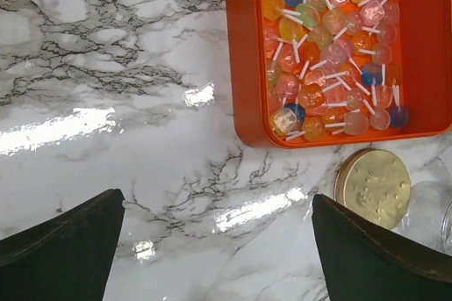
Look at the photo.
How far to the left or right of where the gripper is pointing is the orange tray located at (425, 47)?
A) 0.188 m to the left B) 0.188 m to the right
B
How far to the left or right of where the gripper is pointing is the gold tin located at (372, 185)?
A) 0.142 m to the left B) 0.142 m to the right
B
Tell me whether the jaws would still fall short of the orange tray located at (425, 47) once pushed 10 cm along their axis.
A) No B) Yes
B
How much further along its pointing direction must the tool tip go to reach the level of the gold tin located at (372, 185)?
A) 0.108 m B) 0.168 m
A
